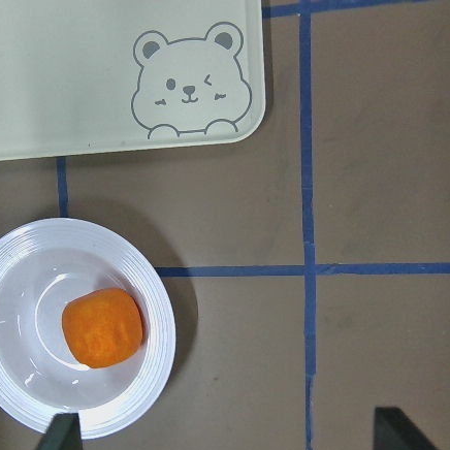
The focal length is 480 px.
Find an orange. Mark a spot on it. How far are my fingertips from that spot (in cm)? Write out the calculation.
Where the fingertips would meet: pixel (224, 420), depth ≈ 16.0 cm
Orange: pixel (102, 327), depth ≈ 42.5 cm
Forward = object depth − fingertip depth = 42.5 − 16.0 = 26.5 cm
Right of the fingertips ≈ -8.8 cm
Down from the fingertips ≈ 1.3 cm
Total distance = √(forward² + right² + down²) = √(26.5² + (-8.8)² + 1.3²) = 28.0 cm
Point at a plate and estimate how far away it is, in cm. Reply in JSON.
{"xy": [50, 262], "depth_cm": 48.2}
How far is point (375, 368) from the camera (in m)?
0.45
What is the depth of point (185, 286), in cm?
48.0
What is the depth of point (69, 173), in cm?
48.9
